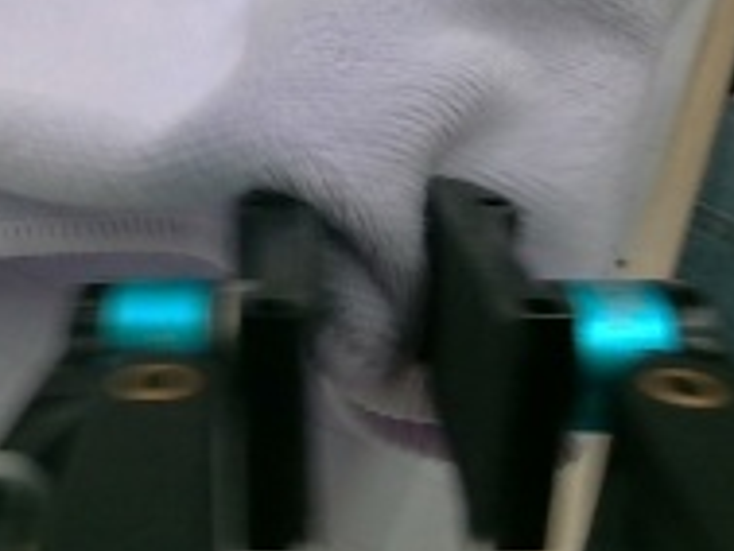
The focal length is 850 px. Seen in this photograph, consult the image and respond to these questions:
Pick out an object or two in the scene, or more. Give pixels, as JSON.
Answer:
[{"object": "towel", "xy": [48, 36]}]

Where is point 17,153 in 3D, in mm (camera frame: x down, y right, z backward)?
(-22, -63, -146)

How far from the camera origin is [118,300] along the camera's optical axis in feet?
0.278

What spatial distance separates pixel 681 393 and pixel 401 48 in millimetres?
83

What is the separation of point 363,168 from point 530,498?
51 mm

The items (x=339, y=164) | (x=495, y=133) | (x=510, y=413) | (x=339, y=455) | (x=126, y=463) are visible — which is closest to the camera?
(x=126, y=463)

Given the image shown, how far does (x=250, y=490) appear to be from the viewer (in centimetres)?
8.5

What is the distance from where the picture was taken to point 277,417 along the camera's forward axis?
8.3cm

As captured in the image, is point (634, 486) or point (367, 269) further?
point (367, 269)

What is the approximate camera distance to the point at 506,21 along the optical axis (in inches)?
6.10

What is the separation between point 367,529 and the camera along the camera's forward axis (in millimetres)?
189

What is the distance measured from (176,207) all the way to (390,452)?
86 millimetres

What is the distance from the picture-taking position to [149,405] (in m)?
0.067

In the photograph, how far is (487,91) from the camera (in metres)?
0.138

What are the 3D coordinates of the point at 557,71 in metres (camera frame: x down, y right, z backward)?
(-0.037, 0.034, -0.152)

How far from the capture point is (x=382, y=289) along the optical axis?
0.389 ft

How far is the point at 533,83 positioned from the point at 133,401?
4.08 inches

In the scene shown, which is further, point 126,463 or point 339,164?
point 339,164
